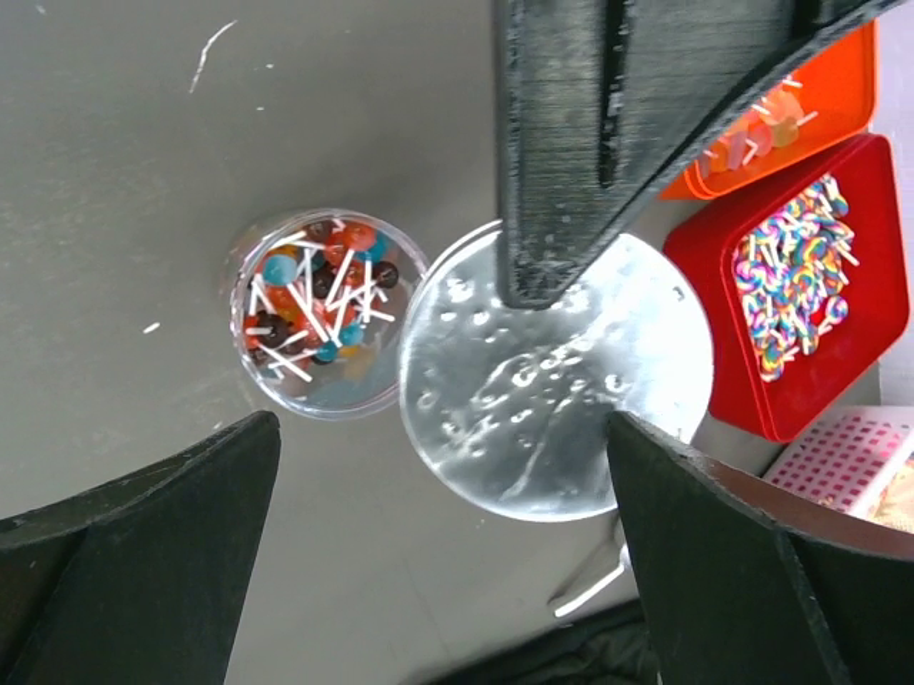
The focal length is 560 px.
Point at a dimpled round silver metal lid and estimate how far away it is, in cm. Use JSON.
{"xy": [509, 391], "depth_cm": 15.0}
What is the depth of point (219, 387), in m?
0.298
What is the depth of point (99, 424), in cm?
27.7
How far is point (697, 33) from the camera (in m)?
0.111
